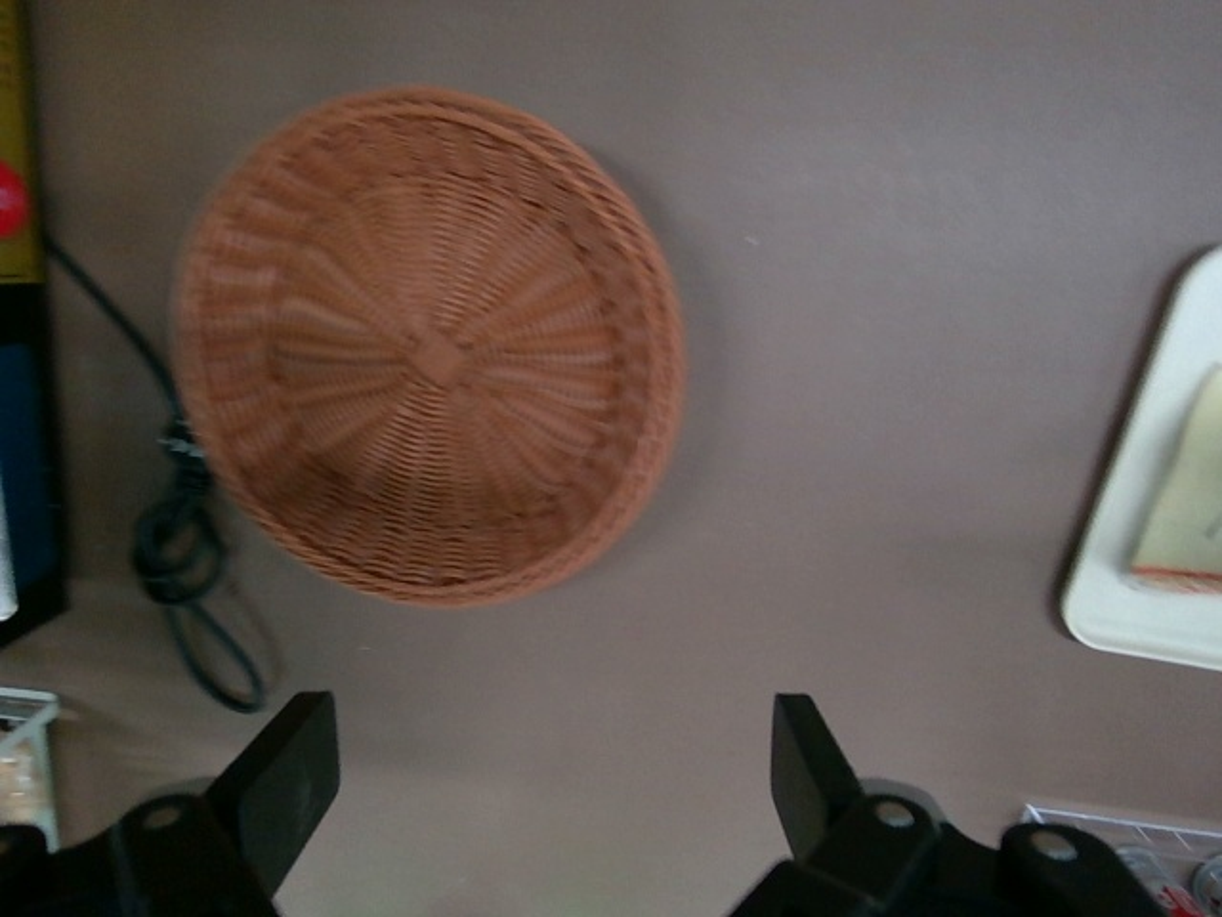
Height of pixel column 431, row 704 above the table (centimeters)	0
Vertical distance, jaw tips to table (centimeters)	33
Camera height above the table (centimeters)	47
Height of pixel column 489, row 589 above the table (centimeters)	5
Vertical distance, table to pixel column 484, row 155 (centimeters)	3
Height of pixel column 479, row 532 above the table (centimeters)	2
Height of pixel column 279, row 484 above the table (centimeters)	4
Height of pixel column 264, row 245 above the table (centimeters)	3
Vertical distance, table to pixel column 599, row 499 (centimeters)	4
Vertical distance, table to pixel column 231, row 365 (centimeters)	3
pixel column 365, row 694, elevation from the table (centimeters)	0
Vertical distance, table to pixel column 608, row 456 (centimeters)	3
